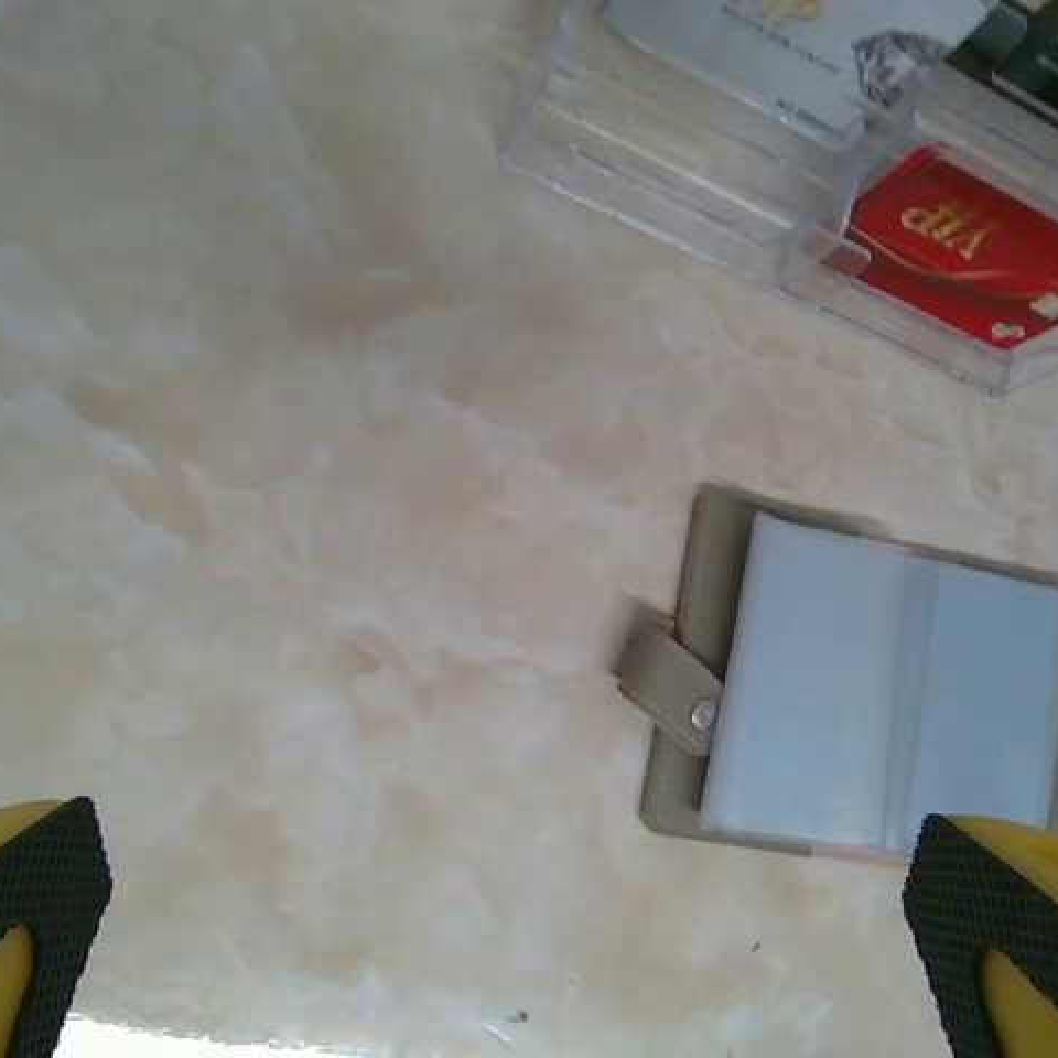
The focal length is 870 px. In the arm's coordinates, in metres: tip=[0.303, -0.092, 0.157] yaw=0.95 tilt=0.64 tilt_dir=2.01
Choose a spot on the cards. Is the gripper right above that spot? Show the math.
Cards: at (990, 247)
Where the gripper would land: (319, 712)
Offset right in the image ≈ 0.191 m
Offset up in the image ≈ 0.139 m
Image right, in the arm's axes = (cos(yaw), sin(yaw)) = (cos(0.95), sin(0.95)) = (0.582, 0.813)
Image up, in the arm's axes = (-sin(yaw), cos(yaw)) = (-0.813, 0.582)
Move = offset right * image right + offset up * image up = 0.191 * (0.582, 0.813) + 0.139 * (-0.813, 0.582) = (-0.002, 0.236) m
Goal = tip + move = (0.303, -0.092) + (-0.002, 0.236) = (0.301, 0.144) m
Distance to move = sqrt((-0.002)^2 + 0.236^2) = 0.236 m
Lined up (within 0.02 m)? 0.236 >= 0.02, so no
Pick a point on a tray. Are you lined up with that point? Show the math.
Tray: at (560, 133)
Where the gripper would land: (319, 712)
Offset right in the image ≈ 0.067 m
Offset up in the image ≈ 0.173 m
Image right, in the arm's axes = (cos(yaw), sin(yaw)) = (cos(0.95), sin(0.95)) = (0.582, 0.813)
Image up, in the arm's axes = (-sin(yaw), cos(yaw)) = (-0.813, 0.582)
Move = offset right * image right + offset up * image up = 0.067 * (0.582, 0.813) + 0.173 * (-0.813, 0.582) = (-0.102, 0.155) m
Goal = tip + move = (0.303, -0.092) + (-0.102, 0.155) = (0.201, 0.063) m
Distance to move = sqrt((-0.102)^2 + 0.155^2) = 0.186 m
Lined up (within 0.02 m)? 0.186 >= 0.02, so no
